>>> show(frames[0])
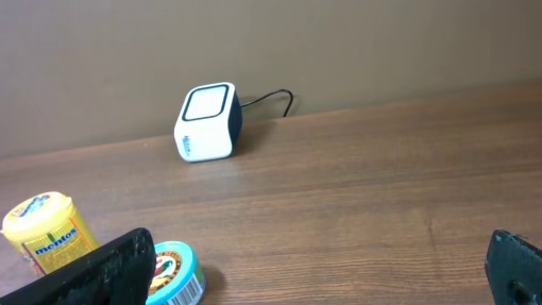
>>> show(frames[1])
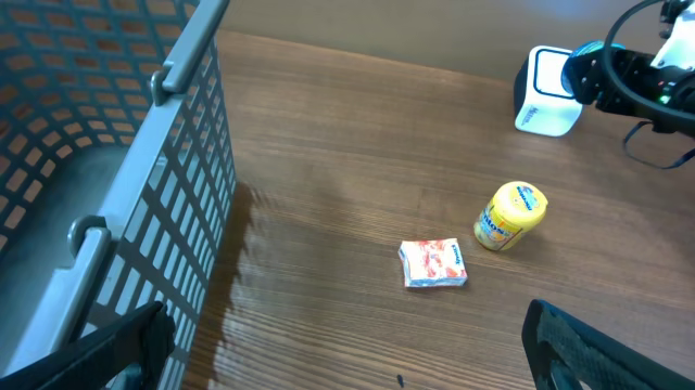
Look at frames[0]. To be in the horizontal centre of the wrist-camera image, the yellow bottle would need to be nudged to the right.
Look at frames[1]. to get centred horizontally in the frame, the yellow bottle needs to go left.
